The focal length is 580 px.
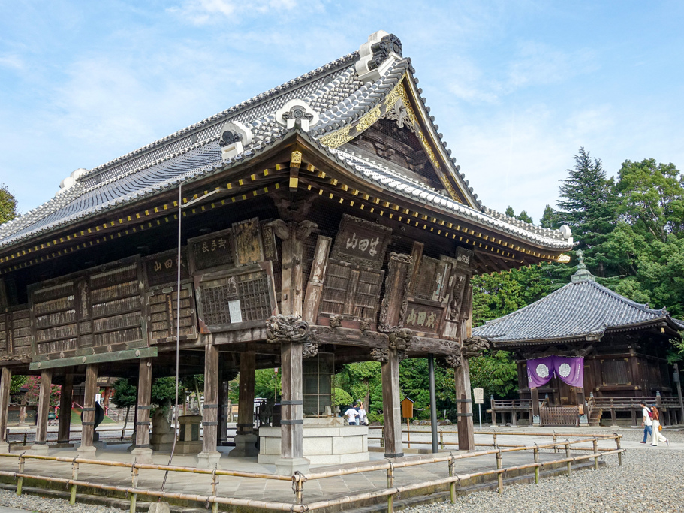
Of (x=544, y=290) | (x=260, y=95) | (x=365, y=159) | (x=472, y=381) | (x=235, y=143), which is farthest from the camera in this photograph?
(x=544, y=290)

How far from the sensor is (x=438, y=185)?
16.2 metres

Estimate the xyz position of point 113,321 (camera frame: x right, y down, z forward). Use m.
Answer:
(-5.65, 1.60, 14.32)

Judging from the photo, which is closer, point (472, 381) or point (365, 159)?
point (365, 159)

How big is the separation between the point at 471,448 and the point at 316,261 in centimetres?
718

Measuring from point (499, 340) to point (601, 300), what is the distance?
753 cm

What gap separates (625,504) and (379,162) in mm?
8833

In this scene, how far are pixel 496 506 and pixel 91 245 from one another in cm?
1074

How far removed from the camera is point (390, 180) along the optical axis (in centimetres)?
1158

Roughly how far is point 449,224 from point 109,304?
337 inches

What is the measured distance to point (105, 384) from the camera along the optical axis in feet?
135

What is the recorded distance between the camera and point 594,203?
5190cm

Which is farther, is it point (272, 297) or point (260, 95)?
point (260, 95)

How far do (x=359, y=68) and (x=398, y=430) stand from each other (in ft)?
30.6

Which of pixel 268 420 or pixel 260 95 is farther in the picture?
pixel 260 95

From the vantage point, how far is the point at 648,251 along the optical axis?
144 ft

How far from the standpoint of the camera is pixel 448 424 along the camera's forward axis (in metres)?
37.7

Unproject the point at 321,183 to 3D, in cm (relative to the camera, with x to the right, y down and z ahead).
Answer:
(-35, -127, 1008)

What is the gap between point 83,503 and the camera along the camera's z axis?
1039cm

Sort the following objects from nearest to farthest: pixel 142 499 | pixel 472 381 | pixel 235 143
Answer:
pixel 142 499
pixel 235 143
pixel 472 381

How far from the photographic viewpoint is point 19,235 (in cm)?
1550

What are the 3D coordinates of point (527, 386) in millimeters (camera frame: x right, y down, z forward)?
(11430, 8001, 35375)

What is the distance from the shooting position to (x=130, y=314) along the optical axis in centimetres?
1397
